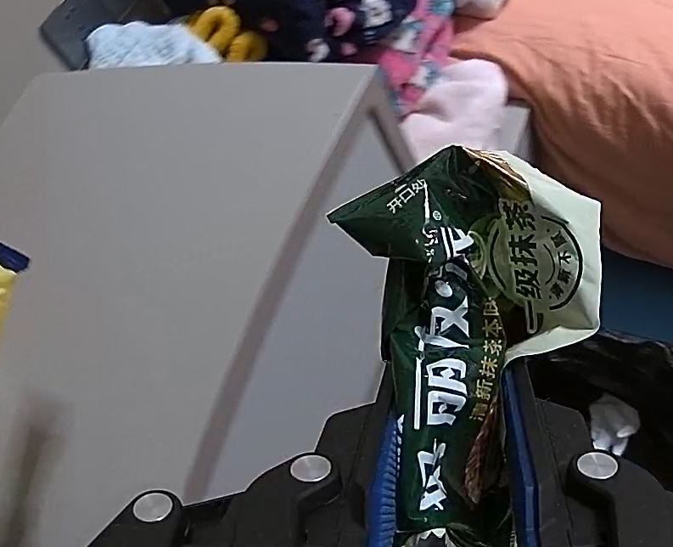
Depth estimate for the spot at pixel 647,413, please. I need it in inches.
28.0 inches or so.
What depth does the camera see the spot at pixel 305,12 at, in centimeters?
The spot at pixel 305,12 sits about 48.0 centimeters away.
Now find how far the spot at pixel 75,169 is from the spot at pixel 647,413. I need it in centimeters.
They're about 83.6 centimeters apart.
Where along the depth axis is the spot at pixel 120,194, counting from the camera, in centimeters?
Around 34.2 centimeters.
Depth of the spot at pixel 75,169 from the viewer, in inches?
The depth is 15.2 inches.
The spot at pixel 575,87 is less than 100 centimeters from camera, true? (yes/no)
yes
